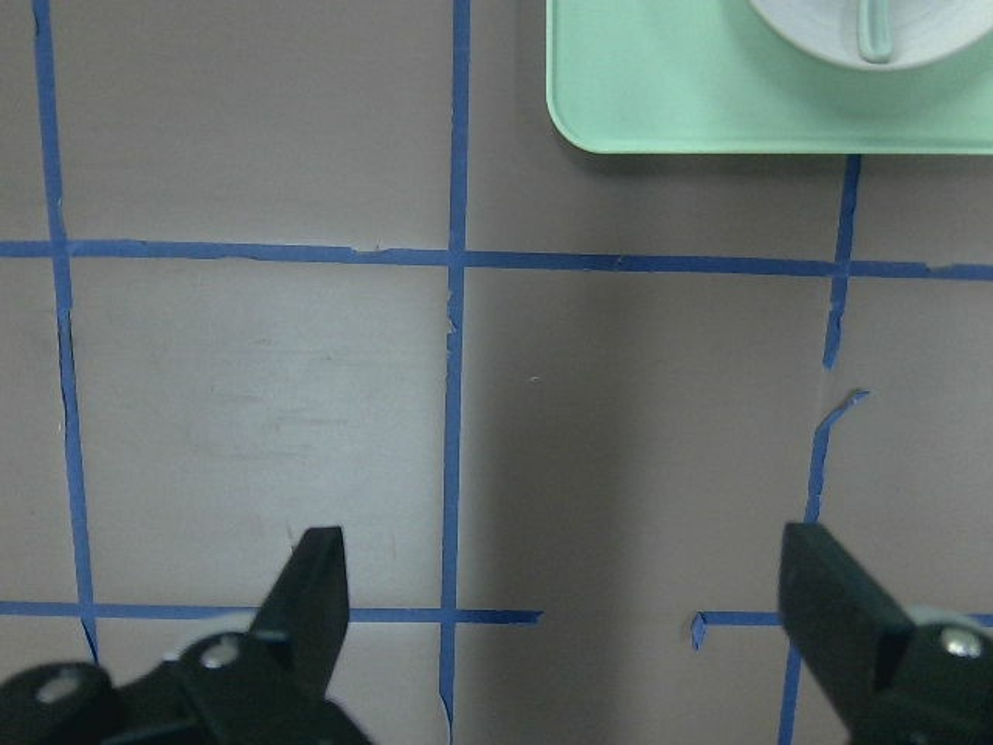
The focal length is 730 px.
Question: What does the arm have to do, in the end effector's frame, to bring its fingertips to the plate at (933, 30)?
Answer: 22.4 cm to the right, 17.6 cm up, 30.0 cm forward

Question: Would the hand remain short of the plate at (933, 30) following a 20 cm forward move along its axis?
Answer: yes

